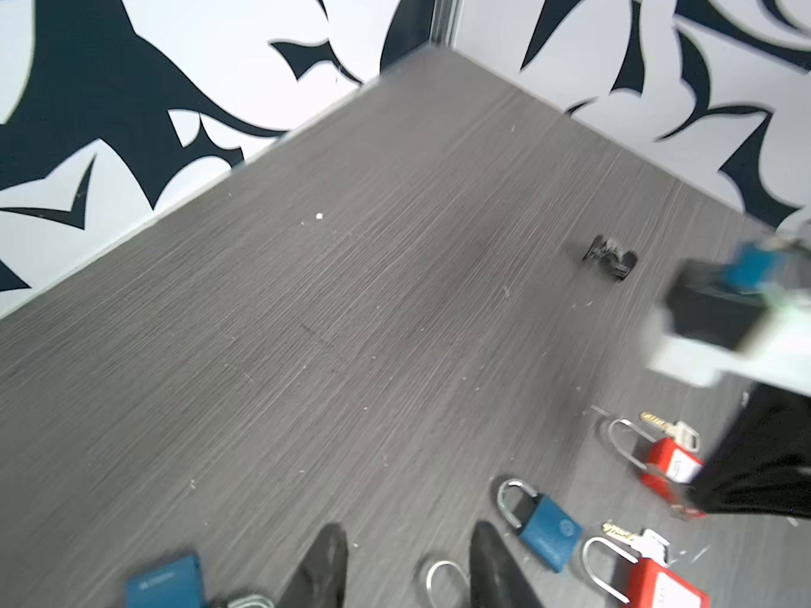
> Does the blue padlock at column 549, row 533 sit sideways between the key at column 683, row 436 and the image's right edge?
No.
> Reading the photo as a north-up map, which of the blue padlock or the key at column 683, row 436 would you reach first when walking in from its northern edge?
The key.
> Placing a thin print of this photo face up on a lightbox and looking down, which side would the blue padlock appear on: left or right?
Right.
